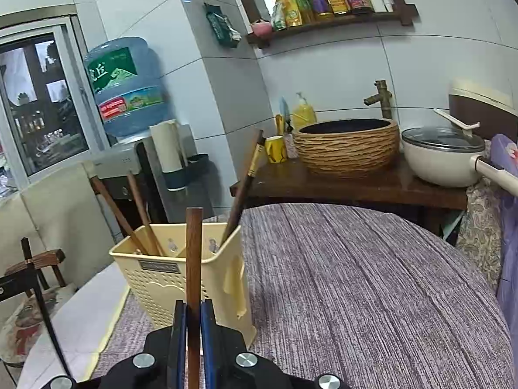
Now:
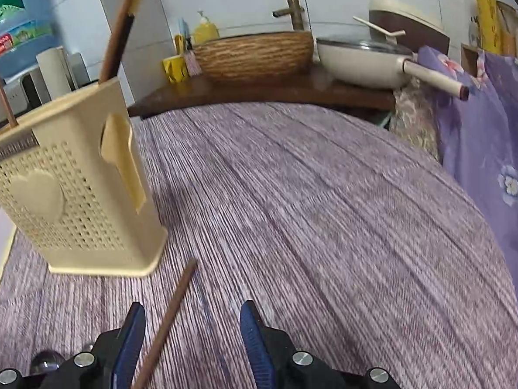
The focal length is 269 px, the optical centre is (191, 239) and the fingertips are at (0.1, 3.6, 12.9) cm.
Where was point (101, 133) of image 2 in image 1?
[224, 273]
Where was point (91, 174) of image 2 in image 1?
[214, 298]
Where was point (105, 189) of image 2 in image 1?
[220, 305]
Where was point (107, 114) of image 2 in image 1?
[230, 259]
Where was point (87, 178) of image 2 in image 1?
[211, 300]
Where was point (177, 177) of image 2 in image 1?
[270, 281]
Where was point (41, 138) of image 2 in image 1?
[182, 270]
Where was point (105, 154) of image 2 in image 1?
[226, 288]
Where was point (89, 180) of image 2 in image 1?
[211, 301]
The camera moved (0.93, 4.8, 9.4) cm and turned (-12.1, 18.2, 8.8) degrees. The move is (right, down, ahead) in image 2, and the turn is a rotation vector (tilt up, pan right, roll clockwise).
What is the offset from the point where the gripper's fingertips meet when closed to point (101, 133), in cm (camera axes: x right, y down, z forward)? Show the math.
Same point in image 1: (224, 273)
Lens distortion: too large to triangulate
Estimated depth ~ 15.4 cm
Right of the camera ~ -5.7 cm
Down from the camera ~ -6.7 cm
Offset = (right, down, depth) - fingertips = (-5.7, -6.7, 15.4) - (0.1, 3.6, 12.9) = (-5.8, -10.3, 2.5) cm
Would the fingertips close on that exact spot? no
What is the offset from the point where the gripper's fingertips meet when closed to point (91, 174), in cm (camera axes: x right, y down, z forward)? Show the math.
Same point in image 1: (214, 298)
Lens distortion: too large to triangulate
Estimated depth ~ 16.0 cm
Right of the camera ~ -6.4 cm
Down from the camera ~ -4.2 cm
Offset = (right, down, depth) - fingertips = (-6.4, -4.2, 16.0) - (0.1, 3.6, 12.9) = (-6.5, -7.8, 3.1) cm
Would the fingertips close on that exact spot? no
